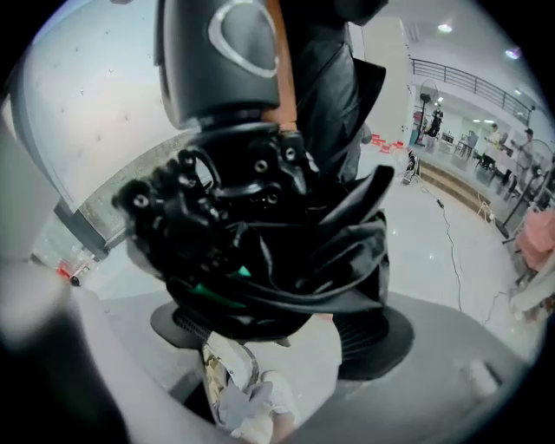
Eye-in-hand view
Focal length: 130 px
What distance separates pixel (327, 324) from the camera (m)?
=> It's about 0.528 metres away.
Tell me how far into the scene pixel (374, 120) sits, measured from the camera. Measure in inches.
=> It's roughly 41.8 inches from the lens.
